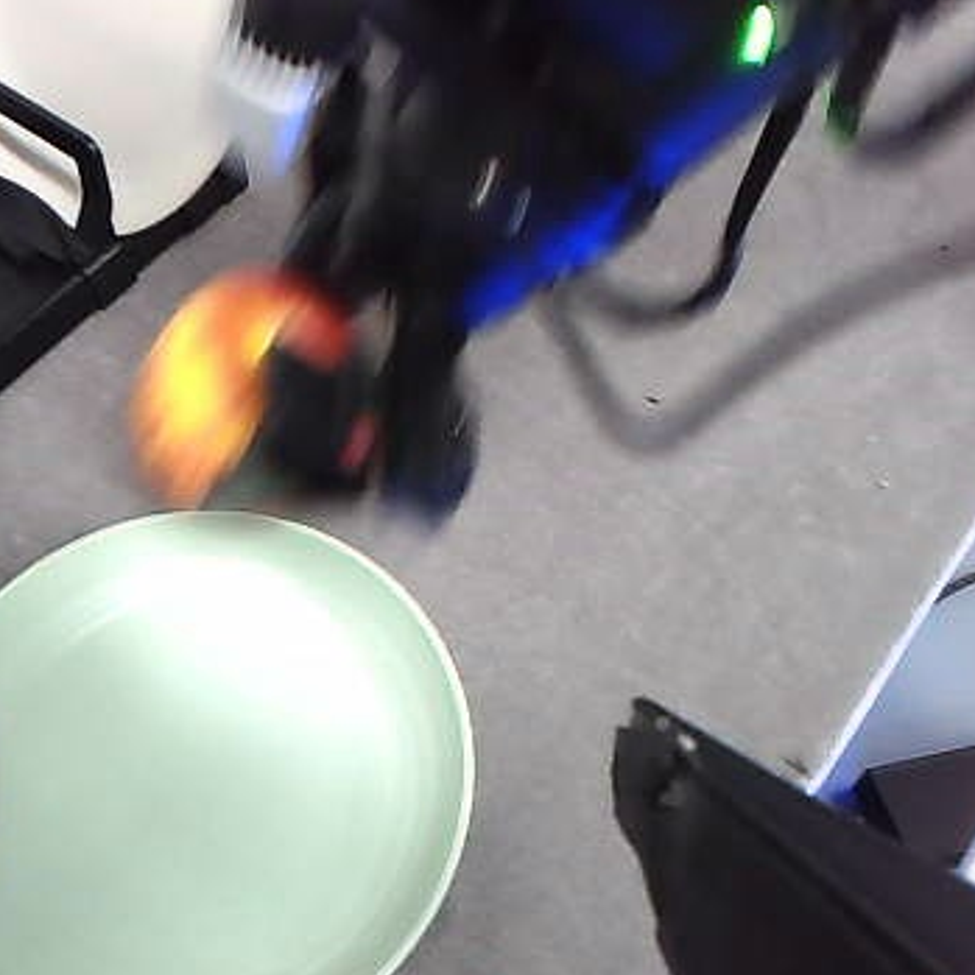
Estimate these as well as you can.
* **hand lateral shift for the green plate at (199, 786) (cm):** left 4
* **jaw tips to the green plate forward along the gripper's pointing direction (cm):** 28
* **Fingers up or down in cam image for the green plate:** down
